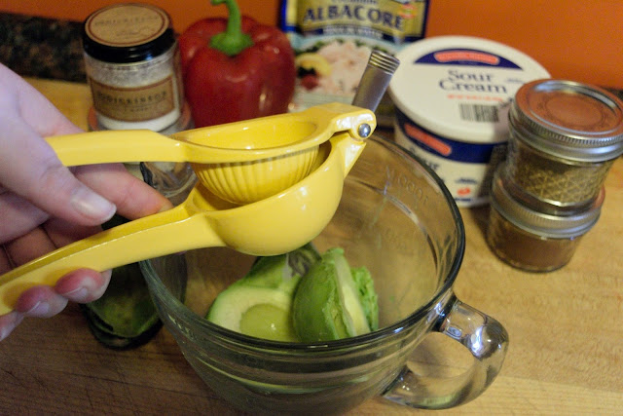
Operator: Report the longest visible dimension of the spice jar lid located at 542,218.
Robot: Around 70 mm, longest side.
Operator: How much jaw opening does the sour cream container require?
Robot: I'd say 120 mm.
Operator: How do the sour cream container and the juicer handle located at 116,147 compare, which is closer to the camera?
Robot: The juicer handle is nearer.
